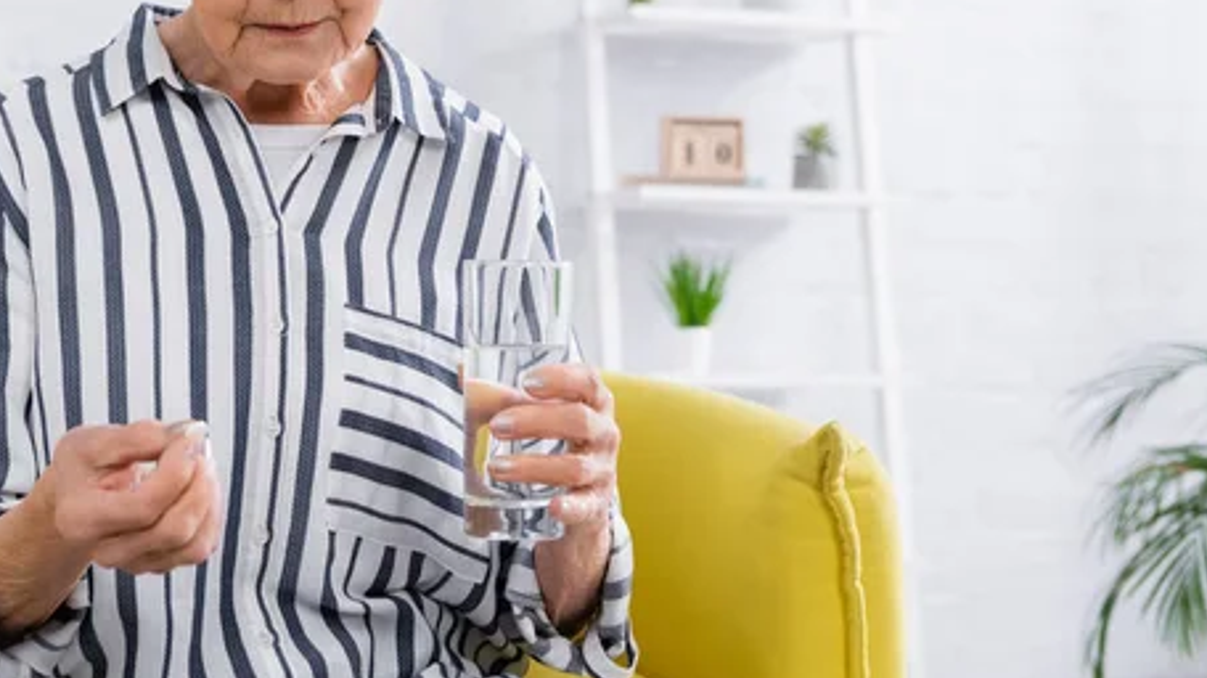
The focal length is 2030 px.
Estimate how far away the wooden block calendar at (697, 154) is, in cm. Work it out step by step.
Edges: (661, 150), (744, 150)
True size ≈ 14.2 cm
Size in pixels = 744 − 661 = 83 px
Depth = focal length × true size ÷ size in pixels = 2030 × 14.2 ÷ 83 = 347.3 cm
